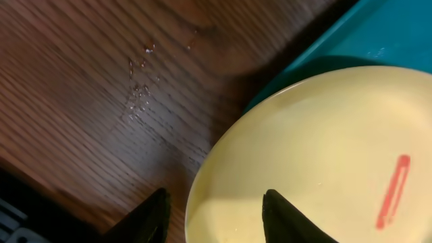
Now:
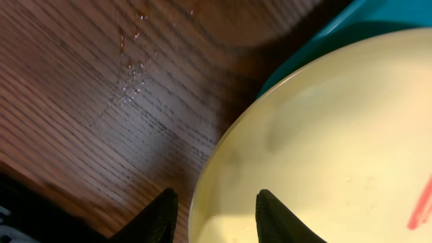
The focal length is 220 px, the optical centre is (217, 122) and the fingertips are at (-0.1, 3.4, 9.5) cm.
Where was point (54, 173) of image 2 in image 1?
[66, 181]
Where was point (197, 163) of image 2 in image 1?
[193, 171]
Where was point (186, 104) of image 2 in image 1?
[184, 121]
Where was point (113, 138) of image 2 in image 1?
[121, 149]
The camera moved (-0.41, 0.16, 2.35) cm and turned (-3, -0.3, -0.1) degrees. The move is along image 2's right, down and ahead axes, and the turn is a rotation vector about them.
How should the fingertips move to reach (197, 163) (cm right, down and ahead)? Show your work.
Same point in image 1: (193, 171)
Lens distortion: small
With the camera's turn undone = (193, 171) rotated by (3, 0.3, 0.1) degrees = (194, 159)
Parallax in y = 159 - 163 = -4 px, too small to triangulate
Estimated depth: about 14.6 cm
Right of the camera = (x - centre x) * depth / focal length = (197 - 217) * 14.6 / 220 = -1.3 cm
Down from the camera = (y - centre y) * depth / focal length = (163 - 122) * 14.6 / 220 = 2.7 cm
From the fingertips = (right, down, depth) - fingertips = (-1.3, 2.7, 14.6) - (-0.1, 3.4, 9.5) = (-1.2, -0.7, 5.1) cm
Between the fingers? no
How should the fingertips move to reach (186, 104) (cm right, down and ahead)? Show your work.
Same point in image 1: (184, 121)
Lens distortion: small
With the camera's turn undone = (184, 121) rotated by (3, 0.3, 0.1) degrees = (185, 109)
Parallax in y = 109 - 104 = 5 px, too small to triangulate
Estimated depth: about 12.8 cm
Right of the camera = (x - centre x) * depth / focal length = (186 - 217) * 12.8 / 220 = -1.8 cm
Down from the camera = (y - centre y) * depth / focal length = (104 - 122) * 12.8 / 220 = -1.0 cm
From the fingertips = (right, down, depth) - fingertips = (-1.8, -1.0, 12.8) - (-0.1, 3.4, 9.5) = (-1.7, -4.4, 3.3) cm
Between the fingers? no
